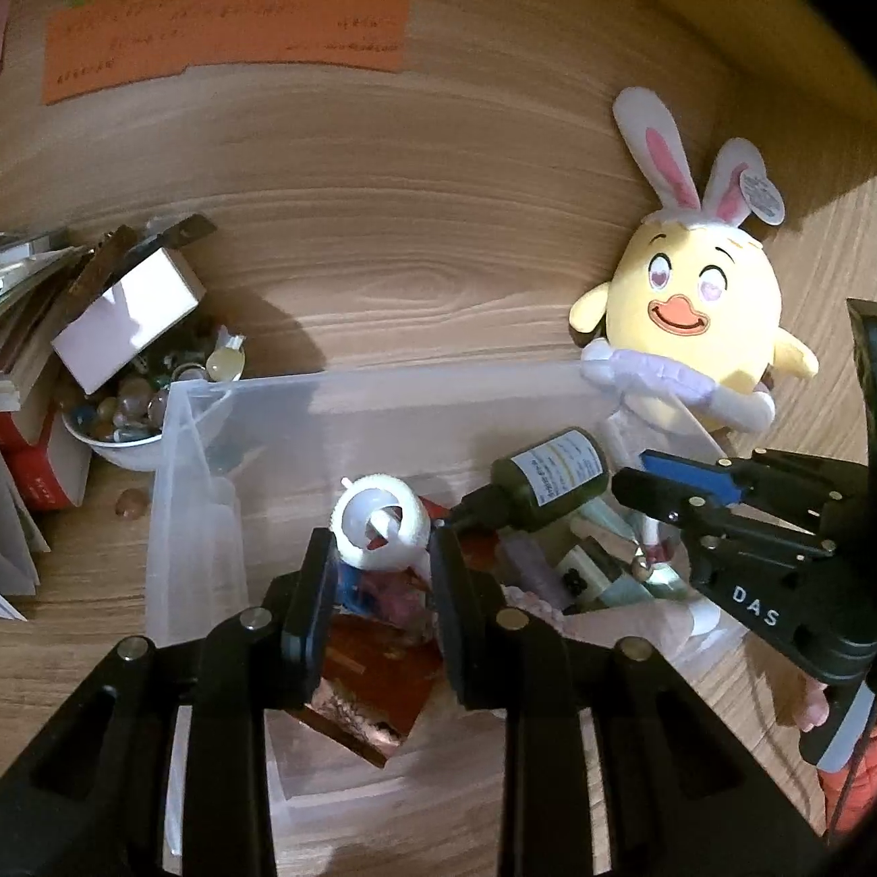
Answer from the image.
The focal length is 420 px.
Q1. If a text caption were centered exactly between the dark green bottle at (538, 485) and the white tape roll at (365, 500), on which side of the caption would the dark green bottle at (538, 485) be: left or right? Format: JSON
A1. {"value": "right"}

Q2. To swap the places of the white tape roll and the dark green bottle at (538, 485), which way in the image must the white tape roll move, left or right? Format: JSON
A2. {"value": "right"}

